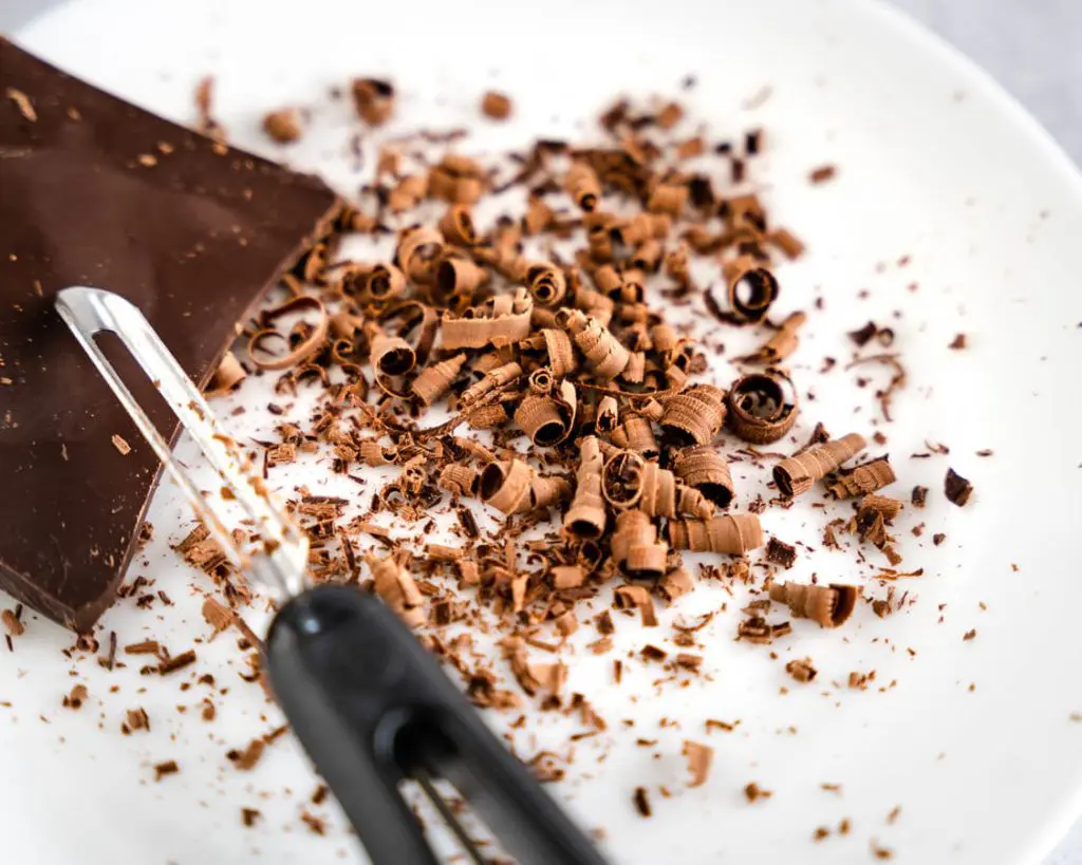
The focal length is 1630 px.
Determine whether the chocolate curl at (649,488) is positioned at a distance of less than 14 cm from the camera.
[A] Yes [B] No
B
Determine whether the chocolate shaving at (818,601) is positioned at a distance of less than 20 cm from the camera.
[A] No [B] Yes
A
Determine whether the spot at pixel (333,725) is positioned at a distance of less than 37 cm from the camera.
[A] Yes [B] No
A
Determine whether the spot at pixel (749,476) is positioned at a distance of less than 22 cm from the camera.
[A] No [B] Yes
A
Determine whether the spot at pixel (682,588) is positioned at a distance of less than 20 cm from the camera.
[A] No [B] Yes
A
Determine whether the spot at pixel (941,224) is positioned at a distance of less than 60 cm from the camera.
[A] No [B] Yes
B
